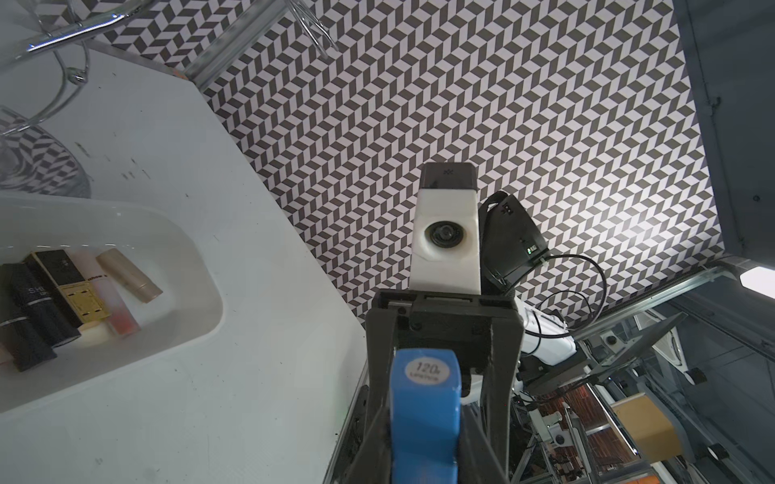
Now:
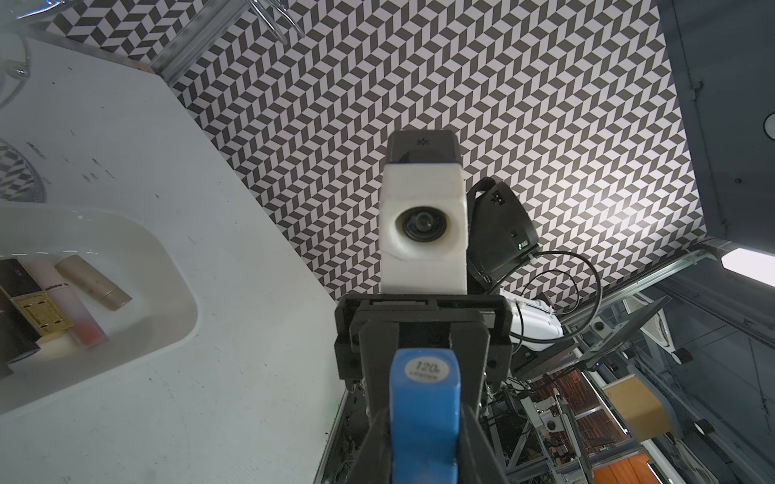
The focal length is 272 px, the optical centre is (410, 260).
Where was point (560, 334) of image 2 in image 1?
[572, 348]
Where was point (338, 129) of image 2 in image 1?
[358, 136]
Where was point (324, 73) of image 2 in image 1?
[347, 83]
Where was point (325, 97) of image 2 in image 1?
[347, 105]
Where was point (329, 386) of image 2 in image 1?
[340, 388]
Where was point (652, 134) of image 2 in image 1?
[669, 150]
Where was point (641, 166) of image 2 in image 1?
[657, 181]
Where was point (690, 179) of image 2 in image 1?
[708, 195]
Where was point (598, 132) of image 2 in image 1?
[615, 146]
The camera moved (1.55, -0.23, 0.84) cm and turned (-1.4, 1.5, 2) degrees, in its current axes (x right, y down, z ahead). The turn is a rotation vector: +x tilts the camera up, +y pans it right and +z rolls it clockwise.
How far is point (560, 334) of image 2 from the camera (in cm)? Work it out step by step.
Same point in image 1: (572, 348)
Lens distortion: small
Corrected for the turn = (572, 348) rotated by (1.4, -1.5, -2) degrees = (564, 334)
Disparity in x = 564 − 560 = 4 px, too small to triangulate
Depth by eye ≈ 42.2 cm
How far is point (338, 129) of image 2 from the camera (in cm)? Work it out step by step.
Same point in image 1: (358, 136)
Lens distortion: small
Corrected for the turn = (358, 136) rotated by (1.4, -1.5, -2) degrees = (345, 129)
Disparity in x = 345 − 338 = 7 px, too small to triangulate
Depth by eye ≈ 65.8 cm
